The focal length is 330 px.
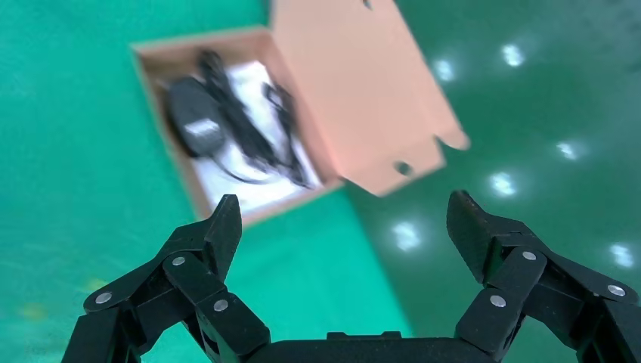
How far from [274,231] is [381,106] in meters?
0.238

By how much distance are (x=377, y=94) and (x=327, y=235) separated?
0.219m

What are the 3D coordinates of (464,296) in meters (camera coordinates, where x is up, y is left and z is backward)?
(-0.173, -0.221, -0.512)

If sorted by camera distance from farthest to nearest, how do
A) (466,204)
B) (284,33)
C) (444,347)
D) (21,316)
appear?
1. (284,33)
2. (21,316)
3. (466,204)
4. (444,347)

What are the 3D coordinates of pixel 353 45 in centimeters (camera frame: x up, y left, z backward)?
(20.5, -4.5, -48.3)

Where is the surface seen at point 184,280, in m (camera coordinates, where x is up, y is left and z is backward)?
(-0.026, 0.038, -0.090)

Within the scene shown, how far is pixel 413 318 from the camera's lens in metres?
0.474

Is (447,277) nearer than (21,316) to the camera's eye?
No

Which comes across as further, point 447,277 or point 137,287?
point 447,277

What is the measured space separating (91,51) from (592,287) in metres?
0.562

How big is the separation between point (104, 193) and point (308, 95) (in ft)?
0.931

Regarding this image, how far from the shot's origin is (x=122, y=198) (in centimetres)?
39.9

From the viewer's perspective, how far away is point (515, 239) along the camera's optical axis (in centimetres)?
11.0

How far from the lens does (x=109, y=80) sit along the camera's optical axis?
43.7cm

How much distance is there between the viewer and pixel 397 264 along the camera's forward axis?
496 mm

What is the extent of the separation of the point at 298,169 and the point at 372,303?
8.48 inches

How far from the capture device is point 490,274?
11.5 cm

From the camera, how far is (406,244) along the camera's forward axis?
512 mm

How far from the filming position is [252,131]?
448 mm

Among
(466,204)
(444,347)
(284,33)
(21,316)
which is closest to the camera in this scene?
(444,347)

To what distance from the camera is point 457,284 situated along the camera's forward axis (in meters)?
0.515
